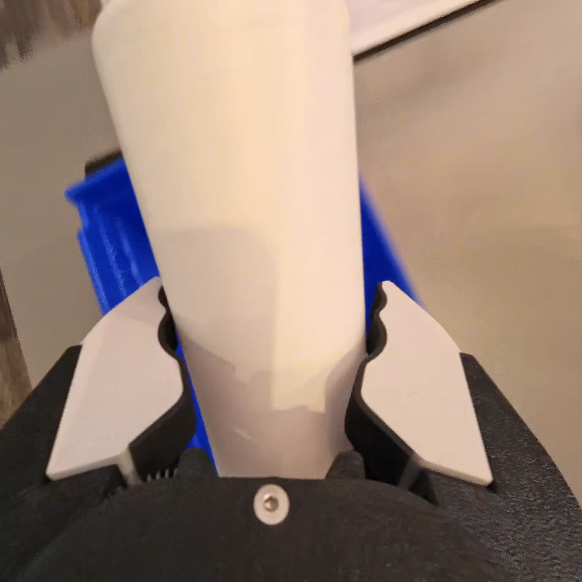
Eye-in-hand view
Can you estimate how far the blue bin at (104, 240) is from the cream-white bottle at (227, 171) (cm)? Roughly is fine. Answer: 23
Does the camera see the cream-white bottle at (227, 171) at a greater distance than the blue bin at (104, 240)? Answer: No.
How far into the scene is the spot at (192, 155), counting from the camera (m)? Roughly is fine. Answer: 0.07
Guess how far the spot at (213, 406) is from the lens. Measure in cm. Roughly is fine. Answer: 10
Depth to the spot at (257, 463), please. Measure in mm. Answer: 101
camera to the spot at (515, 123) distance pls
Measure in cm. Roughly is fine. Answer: 32
